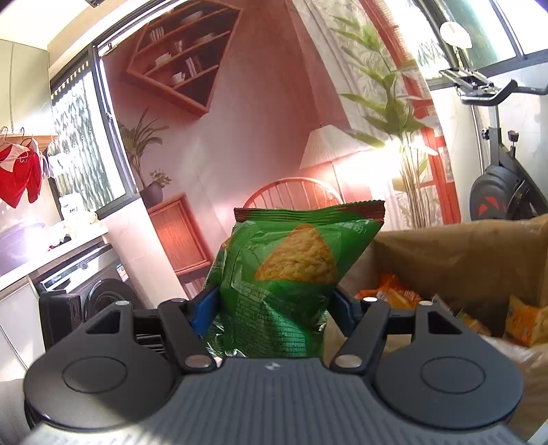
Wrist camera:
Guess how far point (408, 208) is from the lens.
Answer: 35.6 inches
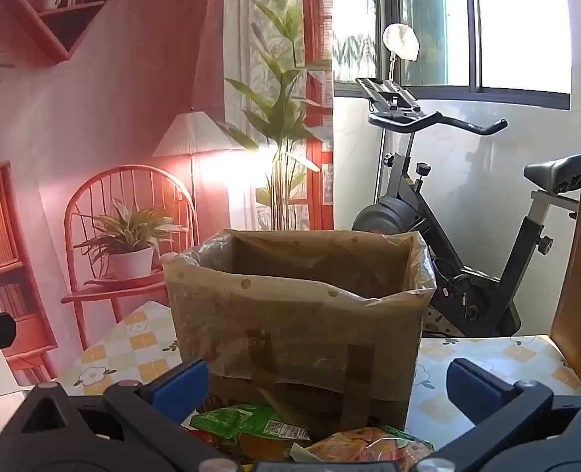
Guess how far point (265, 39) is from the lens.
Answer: 41.7 inches
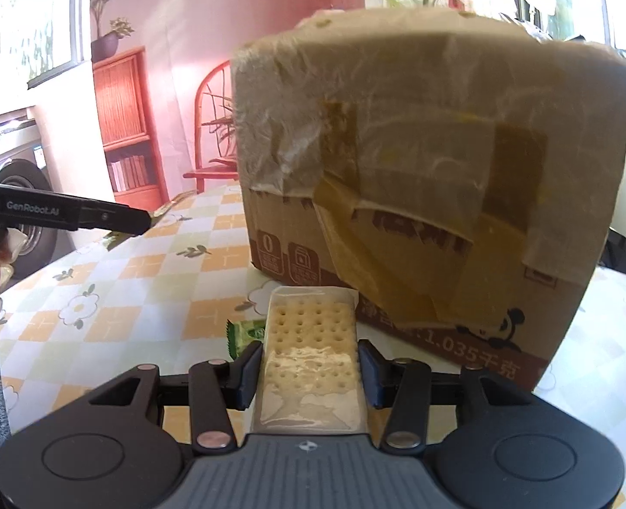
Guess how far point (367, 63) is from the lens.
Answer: 6.4 inches
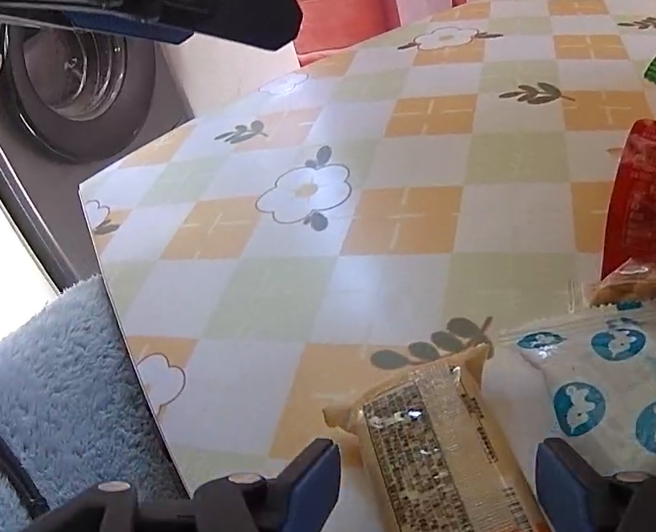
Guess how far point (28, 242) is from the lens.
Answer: 43.8 inches
